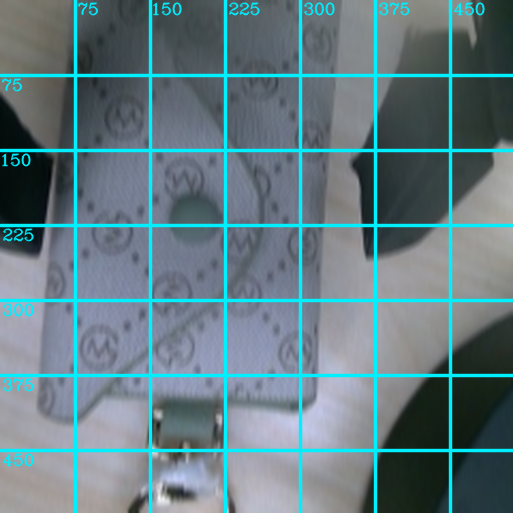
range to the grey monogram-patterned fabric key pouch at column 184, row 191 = 3.8 in
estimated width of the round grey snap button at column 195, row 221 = 0.4 in
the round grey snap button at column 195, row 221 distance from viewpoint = 3.8 in
